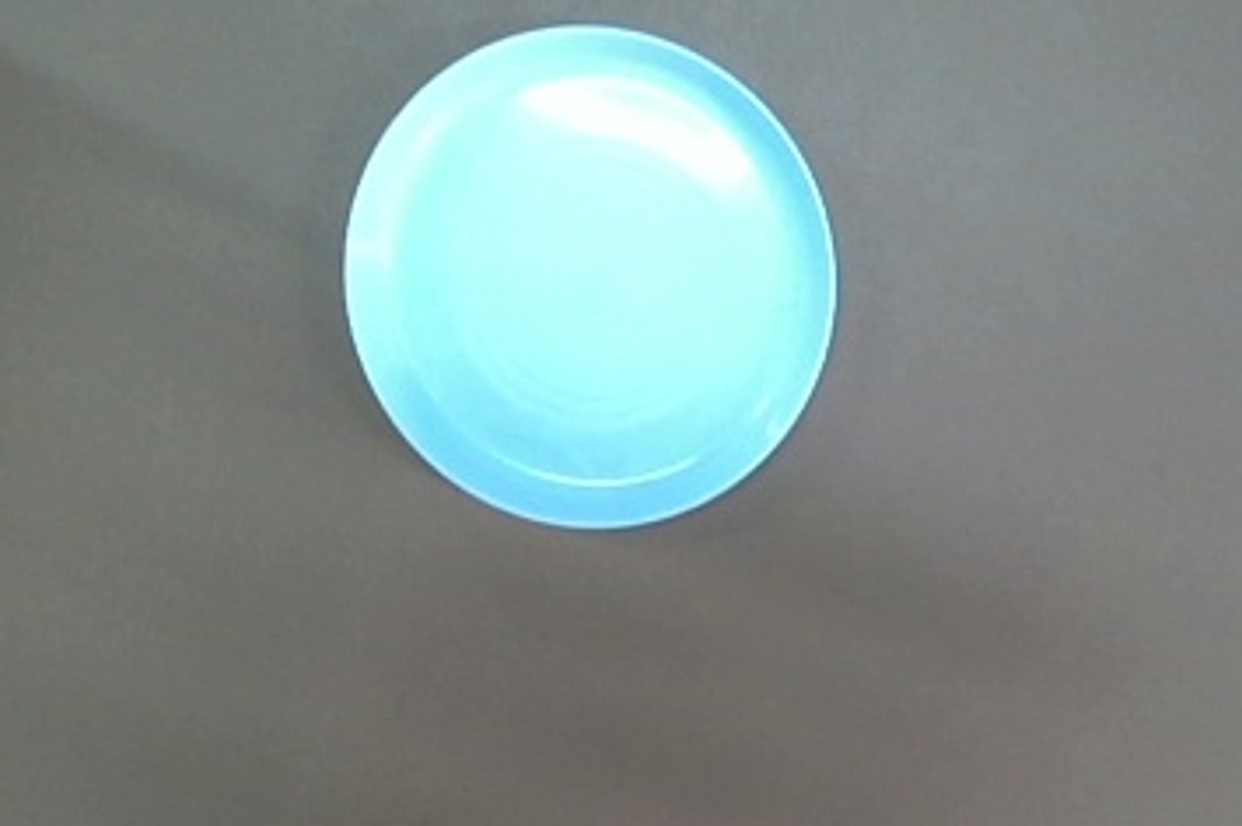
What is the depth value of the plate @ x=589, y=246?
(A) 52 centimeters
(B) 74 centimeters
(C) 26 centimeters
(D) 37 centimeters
A
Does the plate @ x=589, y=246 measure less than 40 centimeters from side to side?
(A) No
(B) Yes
B
